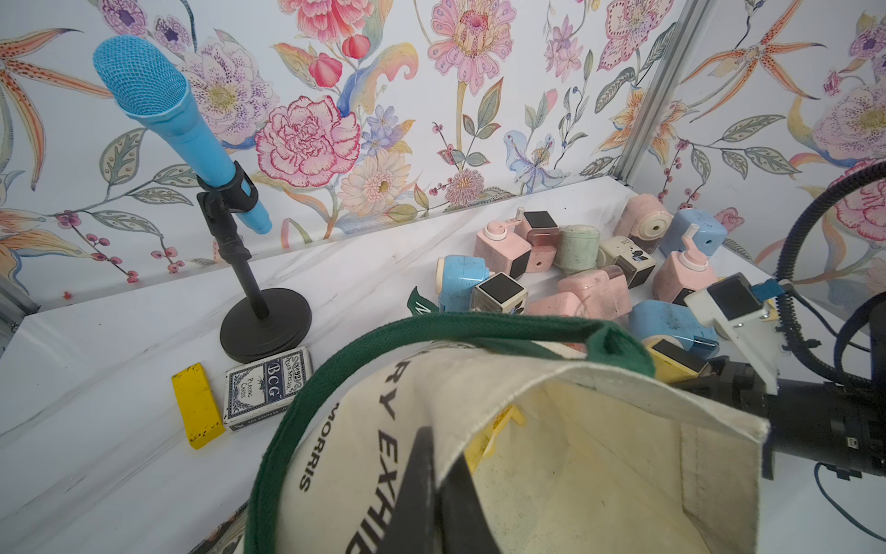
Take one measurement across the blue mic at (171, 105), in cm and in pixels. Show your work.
Real size ≈ 4.1 cm
Edges: (148, 128), (190, 88)
Size in the image = √((190 − 148)² + (128 − 88)²) = 58 px
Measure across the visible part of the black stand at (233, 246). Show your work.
Real size ≈ 19.2 cm
Edges: (209, 186), (276, 353)
Size in the image = √((276 − 209)² + (353 − 186)²) = 180 px
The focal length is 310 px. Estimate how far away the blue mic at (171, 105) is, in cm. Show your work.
Depth = focal length × real size / size in the image = 310 × 4.1 / 58 = 21.9 cm
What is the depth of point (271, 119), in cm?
43.8
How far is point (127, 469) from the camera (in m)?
0.302
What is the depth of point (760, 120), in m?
0.564
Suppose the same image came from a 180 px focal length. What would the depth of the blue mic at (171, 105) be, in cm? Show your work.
Depth = focal length × real size / size in the image = 180 × 4.1 / 58 = 12.7 cm
